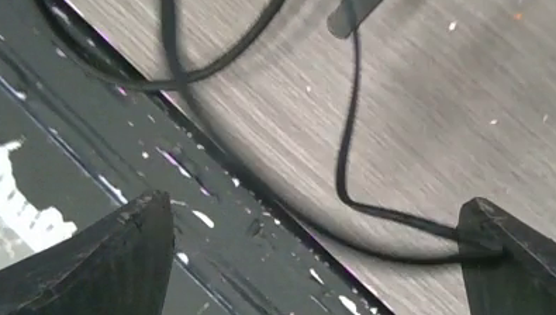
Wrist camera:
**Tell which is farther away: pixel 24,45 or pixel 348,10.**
Pixel 24,45

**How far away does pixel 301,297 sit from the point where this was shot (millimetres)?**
Around 330 millimetres

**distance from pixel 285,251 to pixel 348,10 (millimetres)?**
Around 154 millimetres

